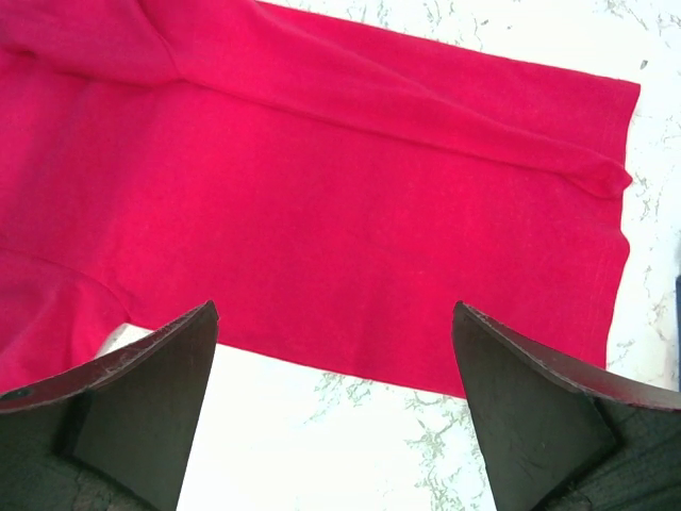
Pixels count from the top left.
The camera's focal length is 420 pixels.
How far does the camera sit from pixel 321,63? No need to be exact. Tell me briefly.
Close to 396 mm.
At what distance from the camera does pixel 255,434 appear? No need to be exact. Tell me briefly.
Roughly 329 mm.
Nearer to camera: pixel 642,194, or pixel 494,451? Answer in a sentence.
Pixel 494,451 is nearer the lens.
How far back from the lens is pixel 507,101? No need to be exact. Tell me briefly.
Estimated at 401 mm.
